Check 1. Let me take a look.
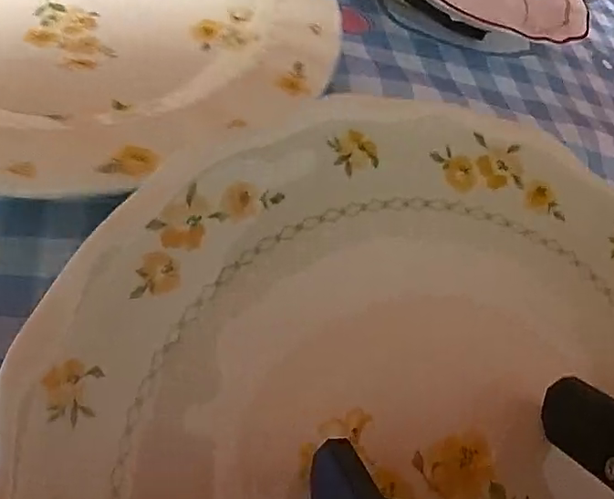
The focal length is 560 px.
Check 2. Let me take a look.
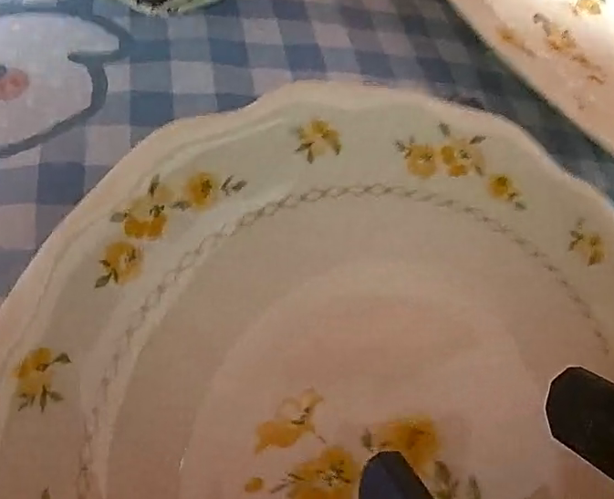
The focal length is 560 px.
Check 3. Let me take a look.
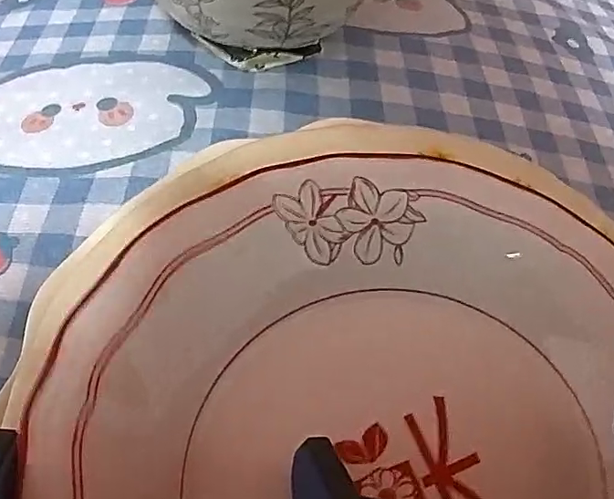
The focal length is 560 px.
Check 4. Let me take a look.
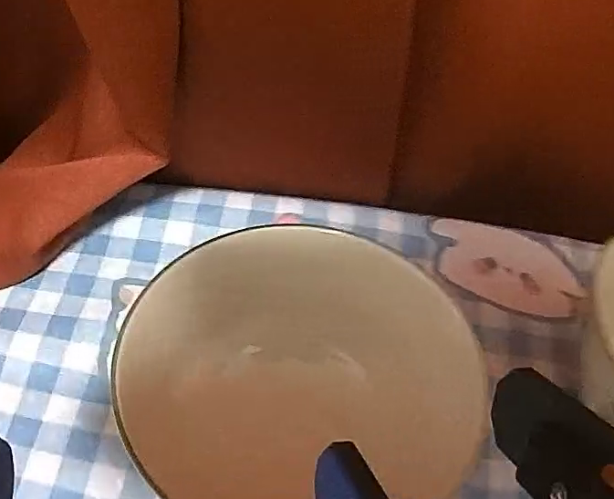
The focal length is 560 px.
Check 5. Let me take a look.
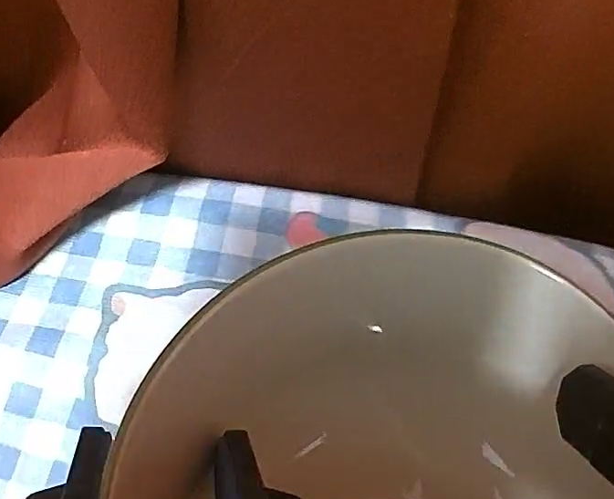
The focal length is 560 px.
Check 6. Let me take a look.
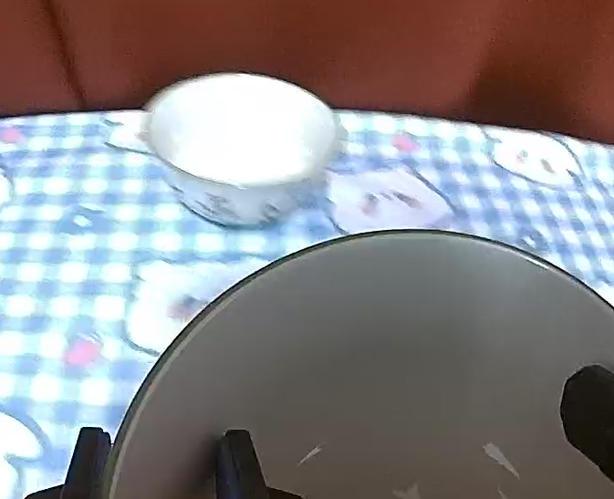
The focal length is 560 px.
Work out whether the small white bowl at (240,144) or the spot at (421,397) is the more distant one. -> the small white bowl at (240,144)
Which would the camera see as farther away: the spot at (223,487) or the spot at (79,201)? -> the spot at (79,201)
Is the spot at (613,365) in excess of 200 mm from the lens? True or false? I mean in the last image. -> false
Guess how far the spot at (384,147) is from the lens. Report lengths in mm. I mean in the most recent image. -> roughly 475 mm
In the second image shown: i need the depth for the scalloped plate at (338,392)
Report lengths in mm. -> roughly 148 mm
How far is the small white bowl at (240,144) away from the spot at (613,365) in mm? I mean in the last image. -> roughly 323 mm
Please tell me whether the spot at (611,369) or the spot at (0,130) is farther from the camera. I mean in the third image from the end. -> the spot at (0,130)
